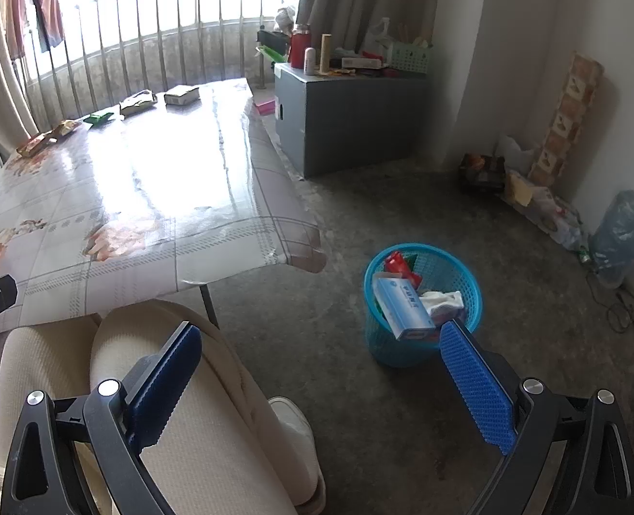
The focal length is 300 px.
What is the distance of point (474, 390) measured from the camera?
0.08m

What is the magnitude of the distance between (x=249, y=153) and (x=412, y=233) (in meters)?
0.72

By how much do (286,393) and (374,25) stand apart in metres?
1.38

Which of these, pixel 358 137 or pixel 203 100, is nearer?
pixel 203 100

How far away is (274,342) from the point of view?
27.11 inches

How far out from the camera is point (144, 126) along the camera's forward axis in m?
0.45

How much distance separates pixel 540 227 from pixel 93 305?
142.9 centimetres

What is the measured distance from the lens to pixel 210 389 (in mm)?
232

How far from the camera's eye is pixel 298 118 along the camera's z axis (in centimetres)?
99.4

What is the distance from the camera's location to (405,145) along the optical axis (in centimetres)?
123.0

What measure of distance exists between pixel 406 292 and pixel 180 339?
19.03 inches

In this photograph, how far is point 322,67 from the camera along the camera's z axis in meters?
0.95

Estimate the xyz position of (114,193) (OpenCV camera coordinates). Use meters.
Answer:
(-0.264, -0.079, 0.313)

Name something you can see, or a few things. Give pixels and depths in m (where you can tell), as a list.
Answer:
- blue-and-white box [404,308]: 0.498 m
- blue mesh basket [466,276]

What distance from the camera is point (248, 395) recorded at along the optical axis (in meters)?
0.28

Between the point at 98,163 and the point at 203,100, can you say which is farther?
the point at 203,100

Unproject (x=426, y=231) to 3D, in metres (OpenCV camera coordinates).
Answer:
(0.377, -0.087, 0.966)

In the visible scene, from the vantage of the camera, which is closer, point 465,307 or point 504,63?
point 465,307
